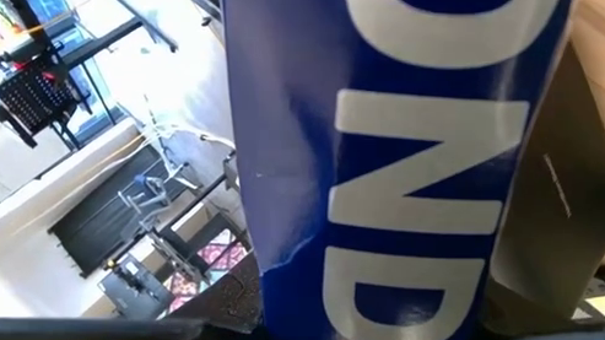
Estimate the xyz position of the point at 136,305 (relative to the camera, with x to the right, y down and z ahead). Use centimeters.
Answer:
(-124.2, 101.3, 297.1)

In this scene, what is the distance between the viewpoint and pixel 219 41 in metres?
2.44

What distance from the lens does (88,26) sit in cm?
367.6

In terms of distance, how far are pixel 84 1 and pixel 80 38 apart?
0.35 meters

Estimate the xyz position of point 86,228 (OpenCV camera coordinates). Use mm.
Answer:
(-2612, 713, 4784)

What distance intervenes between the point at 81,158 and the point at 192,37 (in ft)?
8.76

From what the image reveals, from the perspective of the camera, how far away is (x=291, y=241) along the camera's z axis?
6.2 cm

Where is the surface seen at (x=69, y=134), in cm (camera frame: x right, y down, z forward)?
(-252.0, -38.5, 426.8)

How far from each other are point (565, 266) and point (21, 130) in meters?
2.77

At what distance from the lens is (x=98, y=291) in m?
4.68

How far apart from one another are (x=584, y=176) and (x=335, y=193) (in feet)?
1.06

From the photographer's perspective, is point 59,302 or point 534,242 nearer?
point 534,242

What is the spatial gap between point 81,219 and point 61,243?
13.61 inches

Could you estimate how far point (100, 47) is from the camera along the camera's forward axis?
2.88 metres

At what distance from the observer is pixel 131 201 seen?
499.7cm

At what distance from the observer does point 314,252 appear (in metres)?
0.06

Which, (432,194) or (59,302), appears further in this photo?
(59,302)

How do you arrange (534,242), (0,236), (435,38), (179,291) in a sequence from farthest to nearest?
(0,236) > (179,291) > (534,242) > (435,38)

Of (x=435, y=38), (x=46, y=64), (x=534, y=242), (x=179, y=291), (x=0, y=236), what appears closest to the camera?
(x=435, y=38)

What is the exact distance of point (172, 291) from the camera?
10.393ft

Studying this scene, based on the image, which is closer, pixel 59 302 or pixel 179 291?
pixel 179 291

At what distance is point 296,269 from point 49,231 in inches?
220.10

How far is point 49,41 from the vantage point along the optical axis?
7.086 feet
